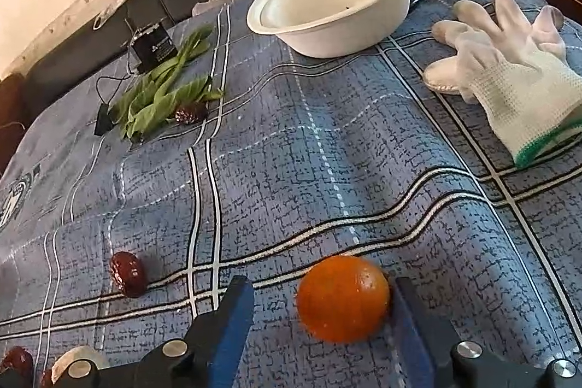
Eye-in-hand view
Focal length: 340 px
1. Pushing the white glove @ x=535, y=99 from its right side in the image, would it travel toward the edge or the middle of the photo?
the middle
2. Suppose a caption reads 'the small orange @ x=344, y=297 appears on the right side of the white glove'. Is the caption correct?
no
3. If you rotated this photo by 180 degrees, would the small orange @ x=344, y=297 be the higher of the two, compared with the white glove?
yes
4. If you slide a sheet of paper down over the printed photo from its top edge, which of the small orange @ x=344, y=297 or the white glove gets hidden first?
the white glove
